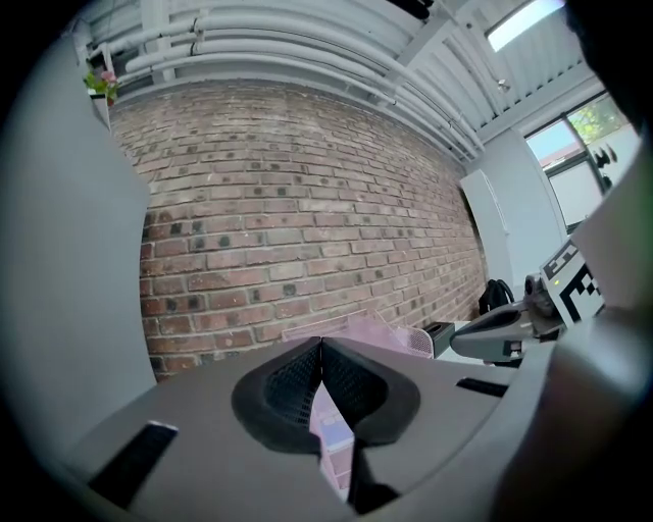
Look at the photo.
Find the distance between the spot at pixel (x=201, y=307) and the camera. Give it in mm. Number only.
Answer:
365
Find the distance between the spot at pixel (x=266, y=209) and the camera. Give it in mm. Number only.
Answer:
495
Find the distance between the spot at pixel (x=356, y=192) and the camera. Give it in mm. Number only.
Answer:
662
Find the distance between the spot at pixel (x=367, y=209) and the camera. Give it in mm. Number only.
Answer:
664
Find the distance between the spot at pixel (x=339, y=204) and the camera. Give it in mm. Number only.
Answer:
611
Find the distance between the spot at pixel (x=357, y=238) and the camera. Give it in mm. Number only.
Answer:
611
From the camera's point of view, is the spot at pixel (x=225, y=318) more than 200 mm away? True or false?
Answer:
True.
